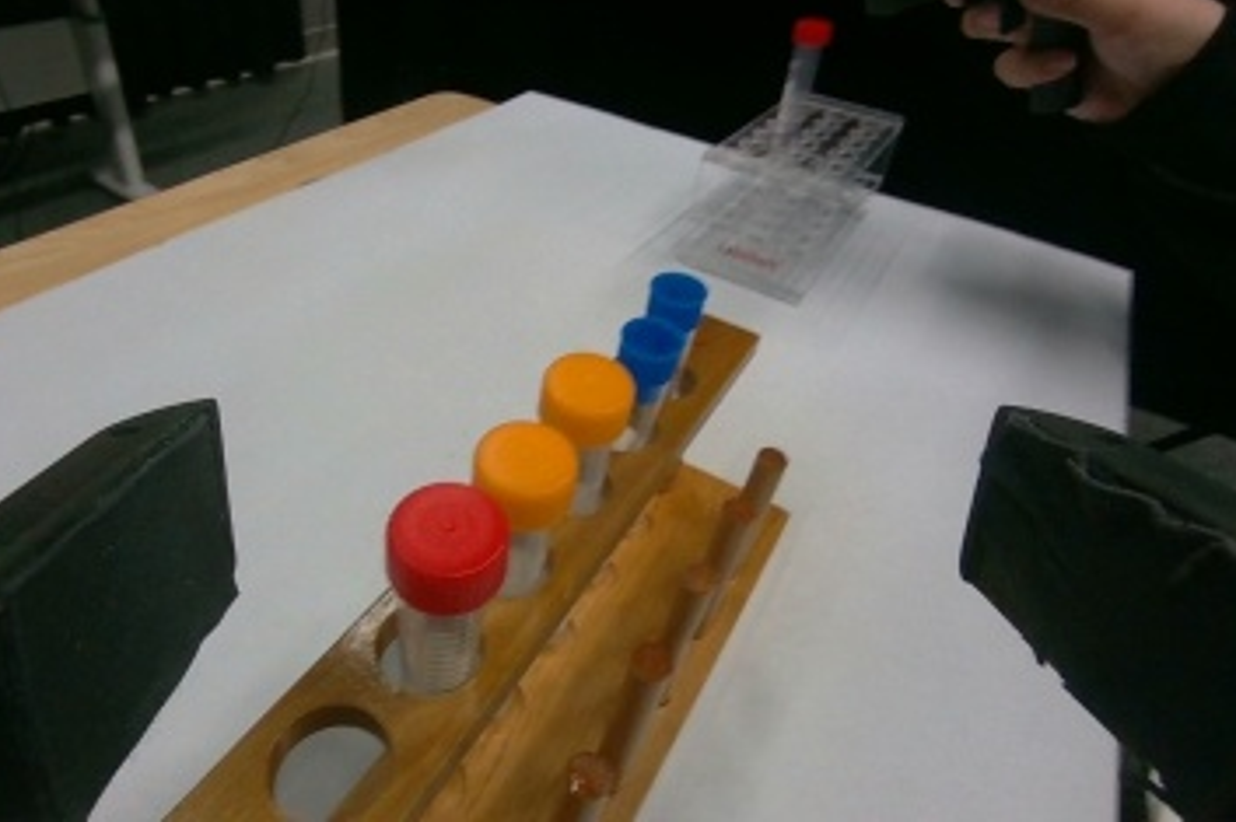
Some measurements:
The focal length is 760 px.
I'd like the distance from the camera to the orange-capped tube @ (523, 452).
A. 0.083 m
B. 0.025 m
C. 0.149 m
D. 0.046 m

C. 0.149 m

open gripper how much for the red cap @ (446, 526)?
A. 0.019 m
B. 0.009 m

A. 0.019 m

